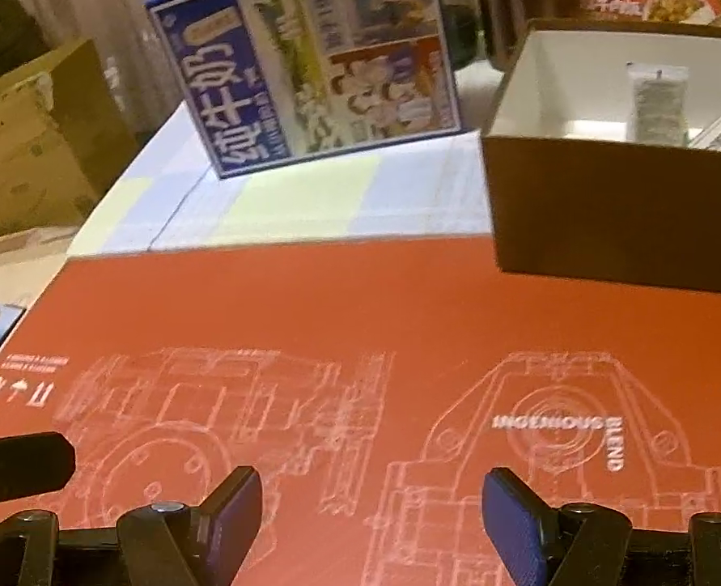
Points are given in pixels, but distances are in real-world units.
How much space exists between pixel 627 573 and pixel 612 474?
0.865 ft

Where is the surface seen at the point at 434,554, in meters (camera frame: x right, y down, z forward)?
(0.040, 0.141, 0.306)

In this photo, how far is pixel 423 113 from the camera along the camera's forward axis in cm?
60.9

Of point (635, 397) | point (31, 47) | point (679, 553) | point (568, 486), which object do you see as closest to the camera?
point (679, 553)

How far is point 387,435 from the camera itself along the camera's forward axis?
374mm

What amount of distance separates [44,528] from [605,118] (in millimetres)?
623

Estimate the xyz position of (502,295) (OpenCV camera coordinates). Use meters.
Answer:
(0.105, 0.001, 0.443)

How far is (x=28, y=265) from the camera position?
1229 millimetres

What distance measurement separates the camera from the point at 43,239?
1.295 m

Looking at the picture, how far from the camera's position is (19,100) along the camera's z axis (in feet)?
3.818

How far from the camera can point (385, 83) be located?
0.585 m

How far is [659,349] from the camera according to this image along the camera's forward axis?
36.9cm

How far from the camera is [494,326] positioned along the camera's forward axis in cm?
42.2

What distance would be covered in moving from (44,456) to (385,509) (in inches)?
8.20

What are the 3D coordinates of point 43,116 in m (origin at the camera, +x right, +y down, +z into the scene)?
(-0.706, -0.403, 1.185)

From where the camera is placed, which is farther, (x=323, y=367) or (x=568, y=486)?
(x=323, y=367)

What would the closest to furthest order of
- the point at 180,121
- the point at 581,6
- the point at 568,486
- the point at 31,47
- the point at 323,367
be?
the point at 568,486 < the point at 323,367 < the point at 581,6 < the point at 180,121 < the point at 31,47

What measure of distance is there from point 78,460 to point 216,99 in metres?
0.382

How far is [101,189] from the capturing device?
134.5 centimetres

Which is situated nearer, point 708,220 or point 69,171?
point 708,220

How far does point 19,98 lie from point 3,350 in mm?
885

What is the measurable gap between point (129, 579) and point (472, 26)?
0.782 m
